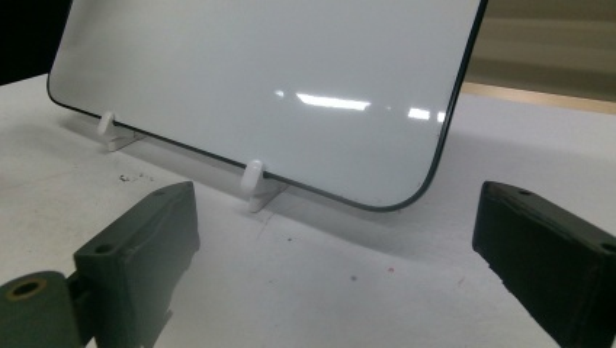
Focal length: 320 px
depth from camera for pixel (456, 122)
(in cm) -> Approximately 31.2 centimeters.
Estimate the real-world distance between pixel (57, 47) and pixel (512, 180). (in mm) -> It comes to 458 millimeters.
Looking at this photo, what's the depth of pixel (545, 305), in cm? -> About 7.3 centimeters from the camera.
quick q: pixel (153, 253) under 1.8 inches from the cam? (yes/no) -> No
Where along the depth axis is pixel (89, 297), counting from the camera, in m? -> It's 0.060 meters away.
